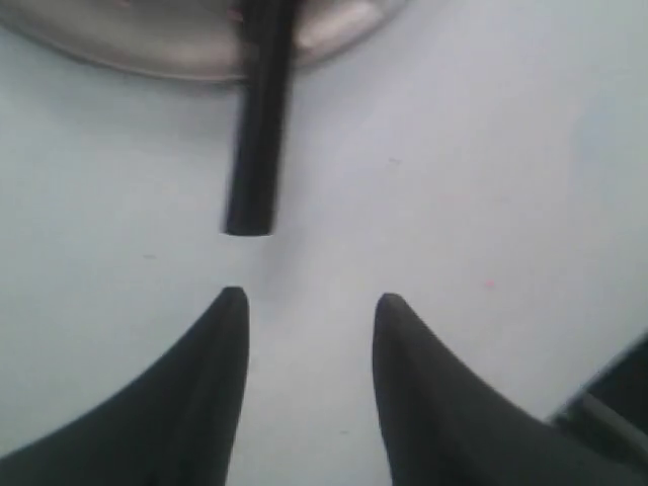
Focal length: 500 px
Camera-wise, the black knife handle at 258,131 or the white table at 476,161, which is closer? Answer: The black knife handle
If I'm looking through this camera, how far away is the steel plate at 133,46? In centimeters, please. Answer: 20.7 cm
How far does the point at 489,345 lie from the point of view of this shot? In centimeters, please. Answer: 38.9 cm
